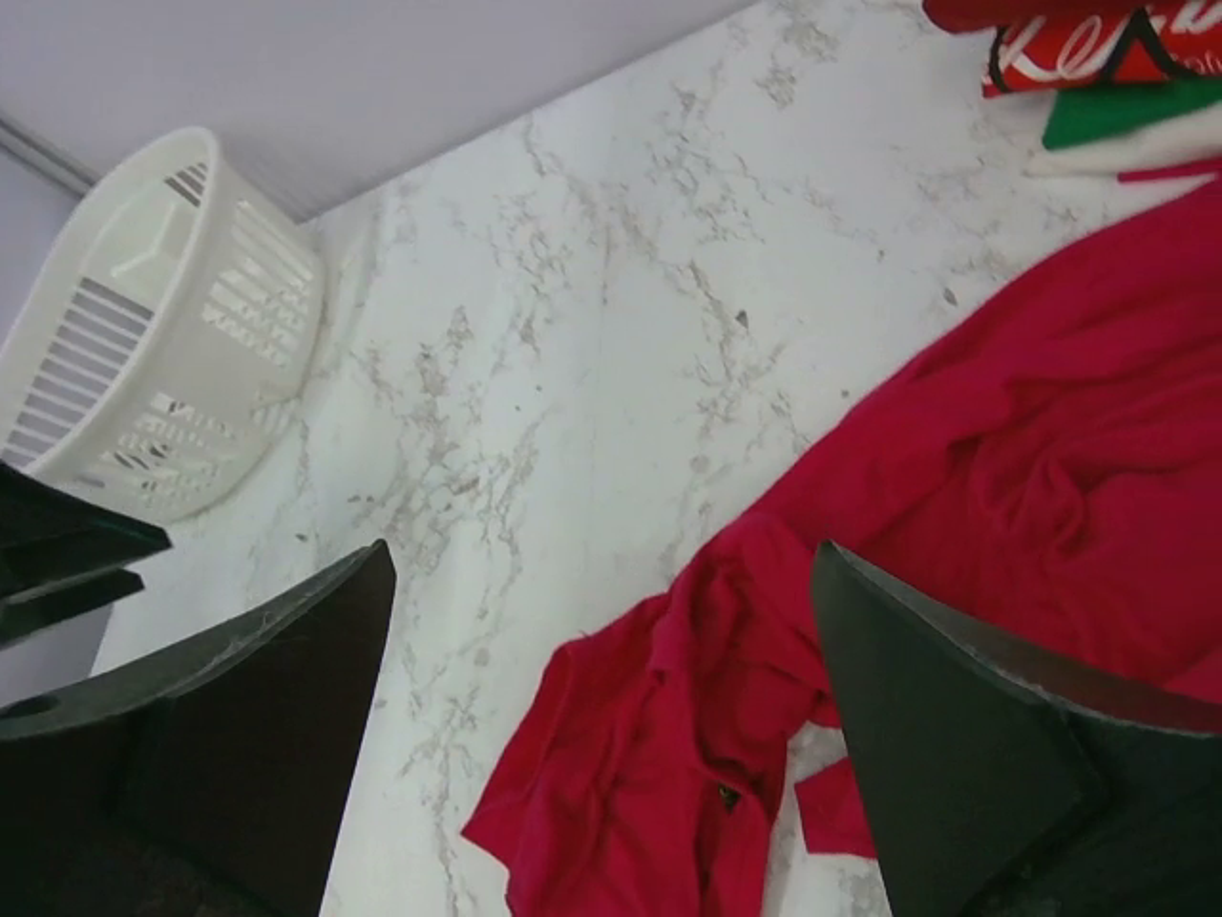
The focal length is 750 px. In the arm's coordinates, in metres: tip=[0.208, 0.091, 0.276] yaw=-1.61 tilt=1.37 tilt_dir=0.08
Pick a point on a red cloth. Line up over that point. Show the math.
Red cloth: pixel (1028, 472)
Spot straight below the gripper: (891, 724)
Offset right in the image ≈ 0.085 m
Offset up in the image ≈ 0.105 m
Image right, in the arm's axes = (cos(yaw), sin(yaw)) = (cos(-1.61), sin(-1.61)) = (-0.039, -0.999)
Image up, in the arm's axes = (-sin(yaw), cos(yaw)) = (0.999, -0.039)
Move = offset right × image right + offset up × image up = 0.085 × (-0.039, -0.999) + 0.105 × (0.999, -0.039) = (0.102, -0.089) m
Target = tip + move = (0.208, 0.091) + (0.102, -0.089) = (0.310, 0.002) m
Distance to move = √(0.102² + (-0.089)²) = 0.135 m
Lined up already (within 0.02 m)? 0.135 ≥ 0.02, so no
